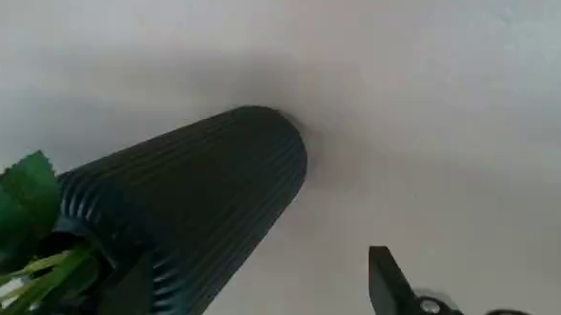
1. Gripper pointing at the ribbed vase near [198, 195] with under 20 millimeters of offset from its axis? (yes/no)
No
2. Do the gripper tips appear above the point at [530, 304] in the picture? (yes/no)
Yes.
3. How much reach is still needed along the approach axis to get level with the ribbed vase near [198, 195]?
Approx. 21 millimeters.
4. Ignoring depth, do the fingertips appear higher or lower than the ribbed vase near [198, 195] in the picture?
Lower.
